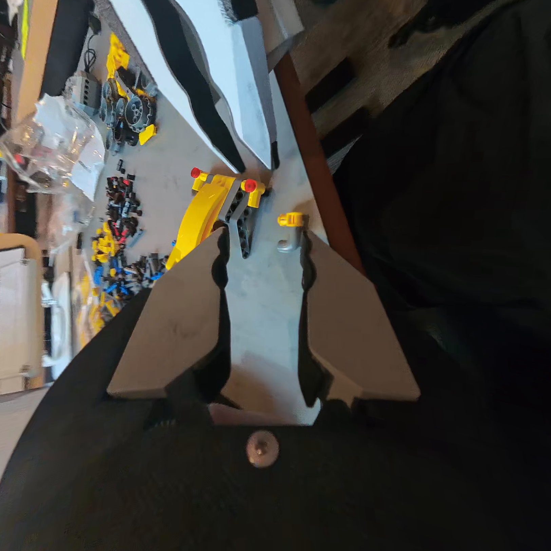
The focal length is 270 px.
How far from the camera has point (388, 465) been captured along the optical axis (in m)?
0.051

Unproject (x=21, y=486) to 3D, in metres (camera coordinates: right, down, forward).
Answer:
(-0.045, 0.037, 0.049)

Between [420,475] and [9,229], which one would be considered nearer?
[420,475]

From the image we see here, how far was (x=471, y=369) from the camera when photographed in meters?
0.306

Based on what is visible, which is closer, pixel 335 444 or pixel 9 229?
pixel 335 444

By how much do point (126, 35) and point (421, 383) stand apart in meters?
0.195

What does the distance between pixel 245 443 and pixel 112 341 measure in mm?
46

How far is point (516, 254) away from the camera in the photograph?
172 millimetres

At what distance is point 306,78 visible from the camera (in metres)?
0.942

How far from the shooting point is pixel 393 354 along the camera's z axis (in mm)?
74

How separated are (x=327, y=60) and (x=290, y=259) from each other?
103.5cm

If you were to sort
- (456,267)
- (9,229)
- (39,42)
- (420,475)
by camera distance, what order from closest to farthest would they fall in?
(420,475) < (456,267) < (39,42) < (9,229)

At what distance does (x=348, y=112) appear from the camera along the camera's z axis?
849mm

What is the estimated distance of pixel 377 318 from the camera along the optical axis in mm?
84

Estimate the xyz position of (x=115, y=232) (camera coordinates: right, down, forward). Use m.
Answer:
(-0.221, -0.062, 0.368)

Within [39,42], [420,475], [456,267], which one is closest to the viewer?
[420,475]

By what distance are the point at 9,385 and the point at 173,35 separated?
57.8 centimetres

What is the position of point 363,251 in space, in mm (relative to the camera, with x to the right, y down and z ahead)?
(79, -23, 246)

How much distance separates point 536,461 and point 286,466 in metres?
0.246

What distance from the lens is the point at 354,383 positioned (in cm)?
6.7

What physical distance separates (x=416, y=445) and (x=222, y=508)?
3.8 centimetres

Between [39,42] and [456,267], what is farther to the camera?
[39,42]

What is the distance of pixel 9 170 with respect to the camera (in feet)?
4.970
